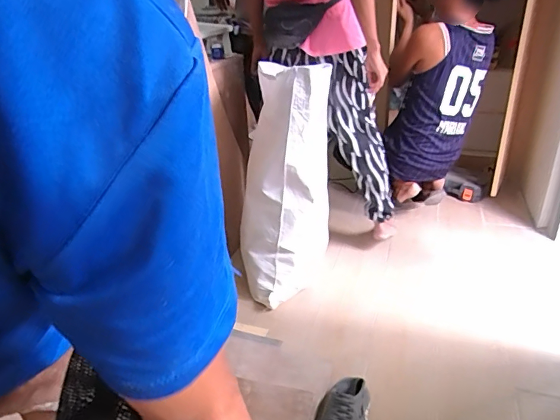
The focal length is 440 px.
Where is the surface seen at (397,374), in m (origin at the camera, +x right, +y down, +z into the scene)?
(0.358, 0.503, 1.354)

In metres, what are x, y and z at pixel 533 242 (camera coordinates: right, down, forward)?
(1.202, 0.153, 2.103)

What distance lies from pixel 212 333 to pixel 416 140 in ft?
6.41

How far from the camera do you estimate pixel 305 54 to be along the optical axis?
1.63m

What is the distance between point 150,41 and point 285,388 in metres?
1.14

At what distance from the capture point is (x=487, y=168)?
2.63 meters

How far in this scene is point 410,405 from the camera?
49.77 inches

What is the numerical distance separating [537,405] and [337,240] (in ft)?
3.27

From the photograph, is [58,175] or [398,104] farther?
[398,104]

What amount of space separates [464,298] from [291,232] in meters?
1.02

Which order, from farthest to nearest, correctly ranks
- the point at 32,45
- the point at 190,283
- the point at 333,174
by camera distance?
the point at 333,174 > the point at 190,283 > the point at 32,45

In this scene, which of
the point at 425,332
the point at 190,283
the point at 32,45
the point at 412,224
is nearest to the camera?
the point at 32,45

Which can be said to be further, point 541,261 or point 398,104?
point 398,104

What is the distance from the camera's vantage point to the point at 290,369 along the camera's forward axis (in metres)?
1.27

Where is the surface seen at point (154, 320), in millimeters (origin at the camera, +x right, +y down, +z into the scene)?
(-53, 47, 189)

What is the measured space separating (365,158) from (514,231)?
901mm

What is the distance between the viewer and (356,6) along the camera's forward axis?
5.024 feet

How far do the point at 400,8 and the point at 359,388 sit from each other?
178.6 centimetres

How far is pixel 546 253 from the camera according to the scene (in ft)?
6.76

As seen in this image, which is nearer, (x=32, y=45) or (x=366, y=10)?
(x=32, y=45)

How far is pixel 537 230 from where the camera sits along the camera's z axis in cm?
212.6

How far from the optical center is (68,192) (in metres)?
0.14

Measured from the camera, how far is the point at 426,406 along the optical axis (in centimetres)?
126.0
